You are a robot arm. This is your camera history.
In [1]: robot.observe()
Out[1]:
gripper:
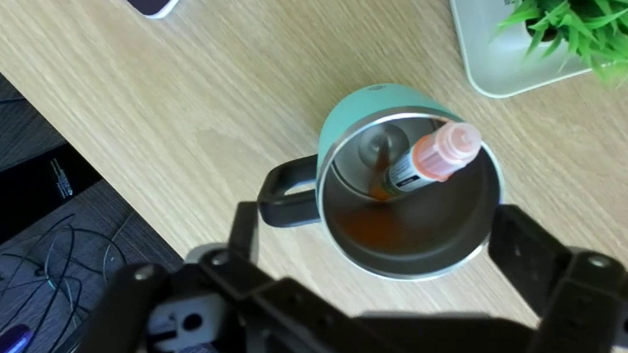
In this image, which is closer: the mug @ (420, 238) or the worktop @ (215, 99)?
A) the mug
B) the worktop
A
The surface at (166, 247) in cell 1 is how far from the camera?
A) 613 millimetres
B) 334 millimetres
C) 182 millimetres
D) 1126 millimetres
D
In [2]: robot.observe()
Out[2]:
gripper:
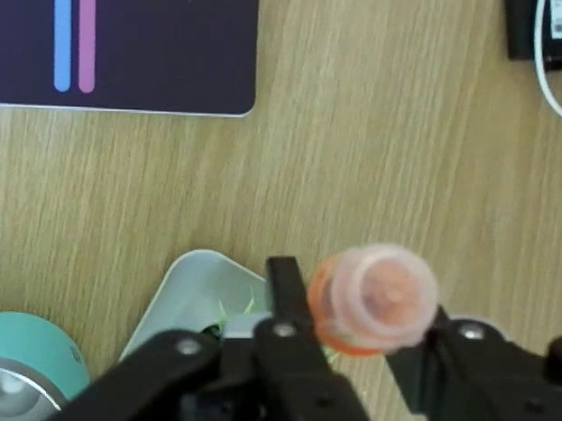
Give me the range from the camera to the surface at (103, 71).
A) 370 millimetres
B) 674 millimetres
A
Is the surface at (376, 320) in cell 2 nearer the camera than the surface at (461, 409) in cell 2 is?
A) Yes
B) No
B
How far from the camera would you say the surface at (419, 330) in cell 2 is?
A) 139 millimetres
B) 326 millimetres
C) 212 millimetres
A
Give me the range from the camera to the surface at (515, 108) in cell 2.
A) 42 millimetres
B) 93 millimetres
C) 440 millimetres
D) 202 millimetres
C
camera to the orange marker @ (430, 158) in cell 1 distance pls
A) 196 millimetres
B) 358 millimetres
A
